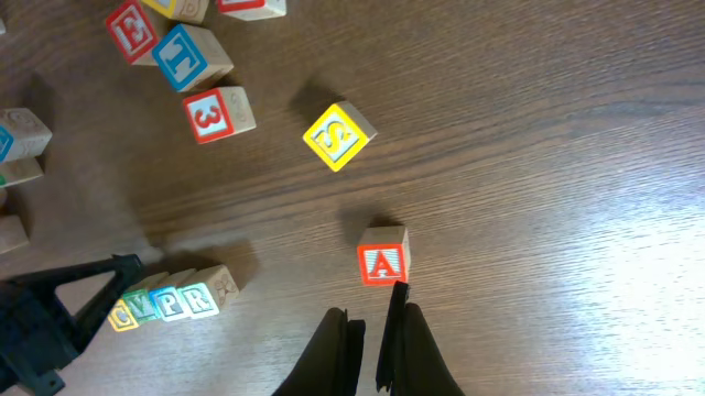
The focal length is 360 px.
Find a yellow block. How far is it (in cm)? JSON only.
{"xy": [342, 132], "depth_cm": 21.5}
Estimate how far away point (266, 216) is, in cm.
28.1
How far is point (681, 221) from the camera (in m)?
0.21
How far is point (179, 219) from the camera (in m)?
0.30
